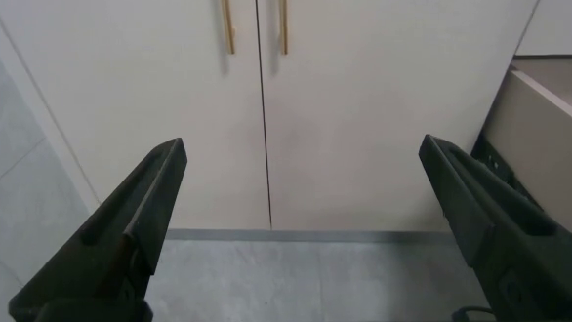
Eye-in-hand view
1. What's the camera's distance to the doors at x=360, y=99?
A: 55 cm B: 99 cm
A
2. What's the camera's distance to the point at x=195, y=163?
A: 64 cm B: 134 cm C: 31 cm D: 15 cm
A
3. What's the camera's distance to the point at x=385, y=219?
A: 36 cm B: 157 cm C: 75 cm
C
